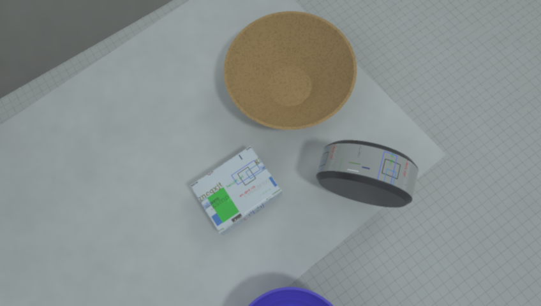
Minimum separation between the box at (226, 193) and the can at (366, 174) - 1.4 in
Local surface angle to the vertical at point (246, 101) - 43 deg
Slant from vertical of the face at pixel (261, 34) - 42 deg
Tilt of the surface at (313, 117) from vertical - 42 deg
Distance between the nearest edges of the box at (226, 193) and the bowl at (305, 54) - 1.0 in
